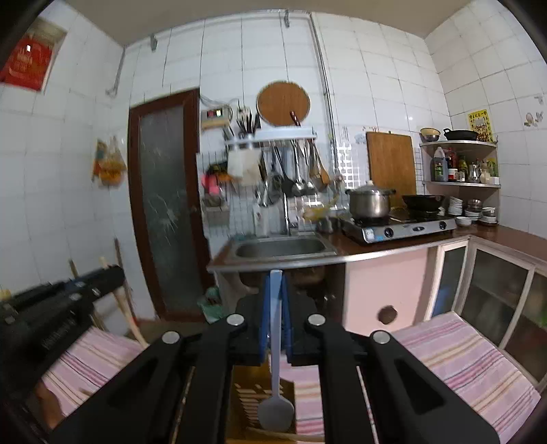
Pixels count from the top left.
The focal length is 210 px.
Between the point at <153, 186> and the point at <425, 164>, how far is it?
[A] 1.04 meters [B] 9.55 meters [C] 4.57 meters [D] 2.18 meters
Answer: D
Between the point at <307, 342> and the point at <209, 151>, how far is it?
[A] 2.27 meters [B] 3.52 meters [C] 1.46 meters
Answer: C
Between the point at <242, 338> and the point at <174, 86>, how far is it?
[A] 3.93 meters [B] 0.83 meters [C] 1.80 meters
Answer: C
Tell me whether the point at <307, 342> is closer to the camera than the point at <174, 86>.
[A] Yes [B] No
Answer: A
